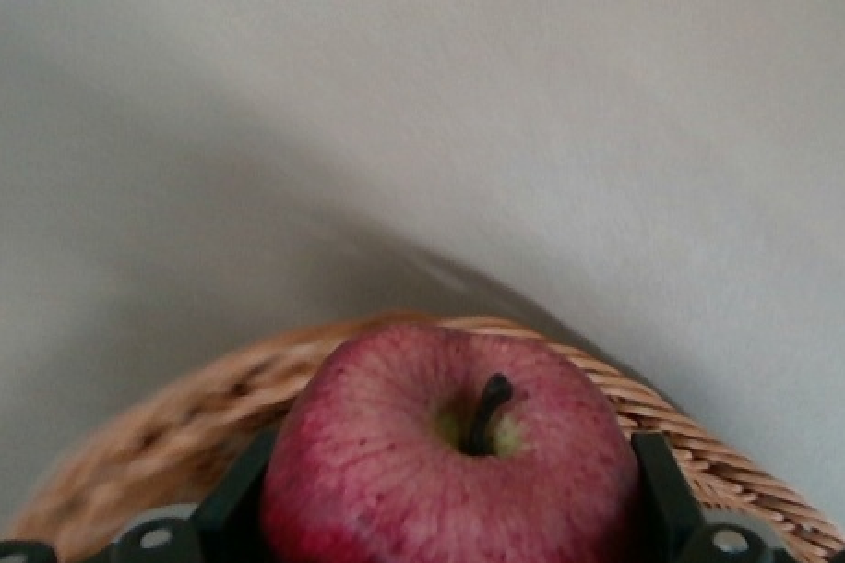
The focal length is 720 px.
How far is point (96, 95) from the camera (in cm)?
23.3
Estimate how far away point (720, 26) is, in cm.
28.0
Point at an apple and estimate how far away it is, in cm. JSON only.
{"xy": [452, 484], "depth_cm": 11.9}
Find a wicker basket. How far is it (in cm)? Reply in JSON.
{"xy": [165, 451], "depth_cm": 19.3}
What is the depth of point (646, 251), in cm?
29.3
